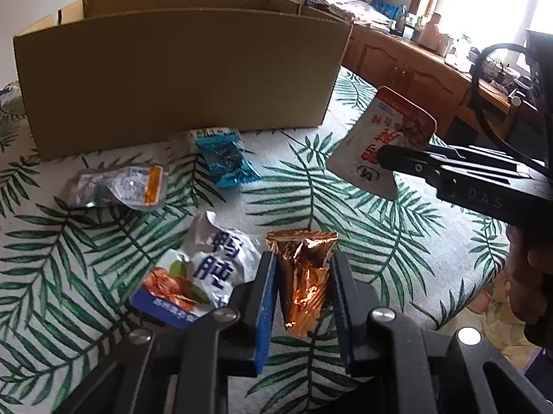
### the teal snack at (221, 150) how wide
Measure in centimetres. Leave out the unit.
3.1

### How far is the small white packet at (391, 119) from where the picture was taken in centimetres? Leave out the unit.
22.5

